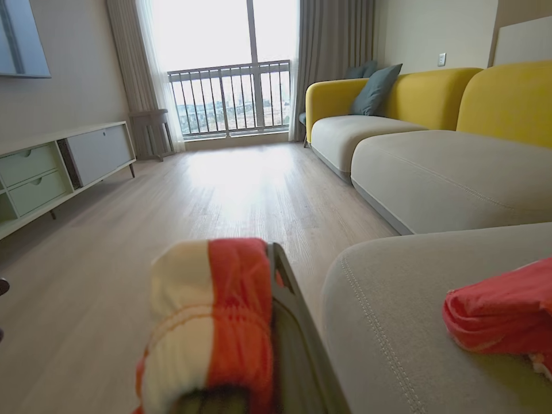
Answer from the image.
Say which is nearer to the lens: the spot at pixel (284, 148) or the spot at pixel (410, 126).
spot at pixel (410, 126)
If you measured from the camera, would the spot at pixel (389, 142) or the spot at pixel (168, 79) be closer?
spot at pixel (389, 142)
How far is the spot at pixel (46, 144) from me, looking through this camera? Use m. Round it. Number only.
1.5
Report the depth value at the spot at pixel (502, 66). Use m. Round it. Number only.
1.4
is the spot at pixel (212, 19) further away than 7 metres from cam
nope
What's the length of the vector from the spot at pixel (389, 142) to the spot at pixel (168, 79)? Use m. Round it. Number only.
3.0
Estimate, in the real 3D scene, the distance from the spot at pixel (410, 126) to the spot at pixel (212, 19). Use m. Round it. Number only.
2.9
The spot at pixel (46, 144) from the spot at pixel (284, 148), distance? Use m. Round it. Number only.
2.2
